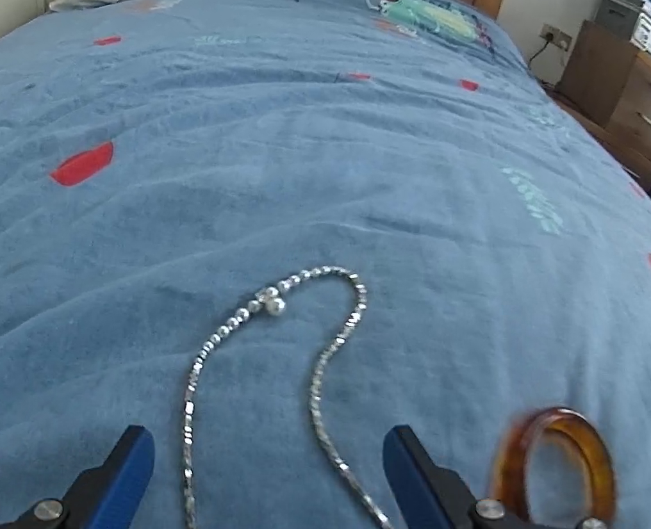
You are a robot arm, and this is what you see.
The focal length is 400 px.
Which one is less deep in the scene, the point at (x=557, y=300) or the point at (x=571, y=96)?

point at (x=557, y=300)

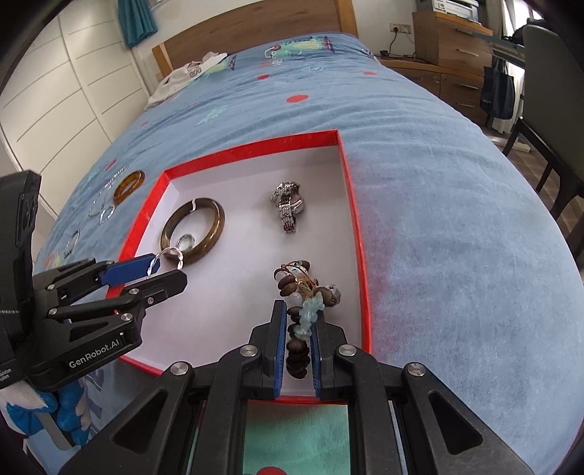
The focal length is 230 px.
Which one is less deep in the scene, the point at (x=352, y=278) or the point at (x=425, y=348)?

point at (x=425, y=348)

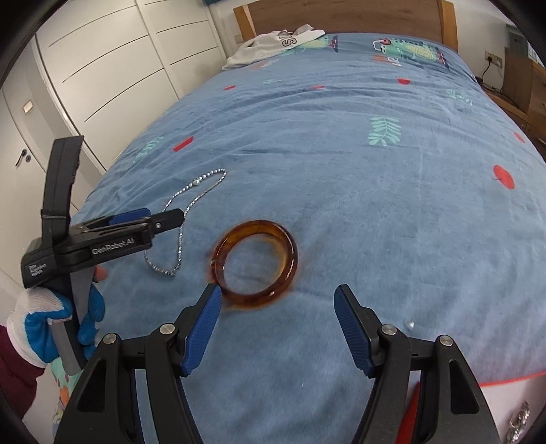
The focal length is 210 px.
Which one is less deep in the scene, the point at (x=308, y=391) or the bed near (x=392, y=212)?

point at (x=308, y=391)

